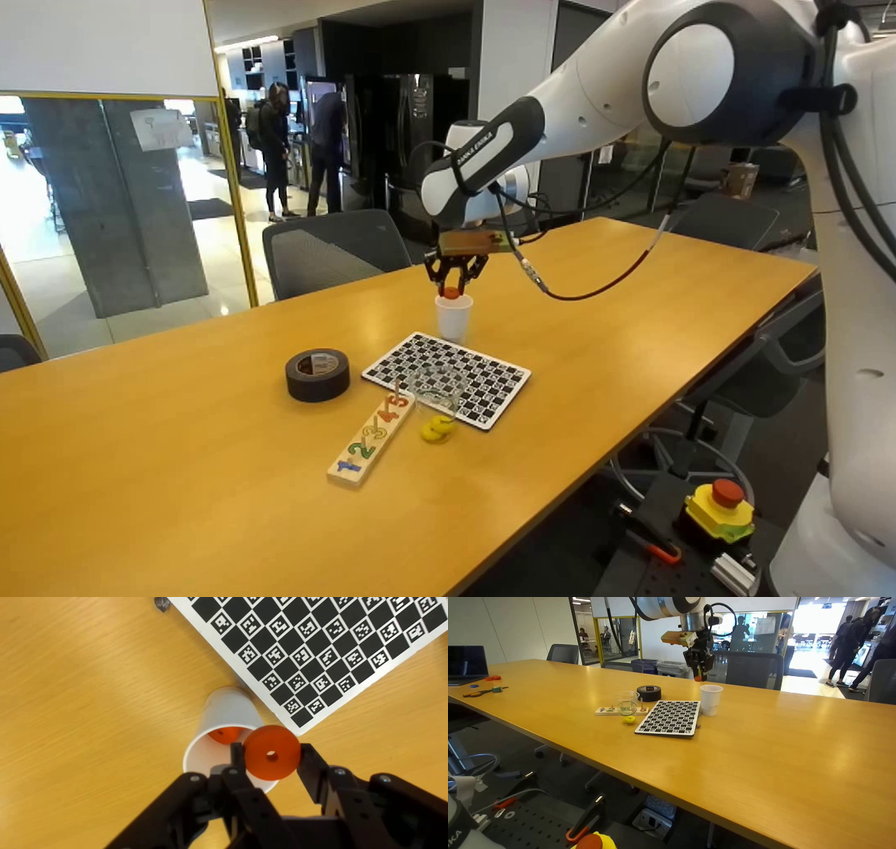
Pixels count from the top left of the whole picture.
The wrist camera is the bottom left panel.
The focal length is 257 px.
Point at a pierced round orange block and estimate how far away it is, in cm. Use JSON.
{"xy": [271, 745], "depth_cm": 15.6}
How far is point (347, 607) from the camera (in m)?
0.245
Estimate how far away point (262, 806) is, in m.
0.093
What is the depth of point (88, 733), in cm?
33.0
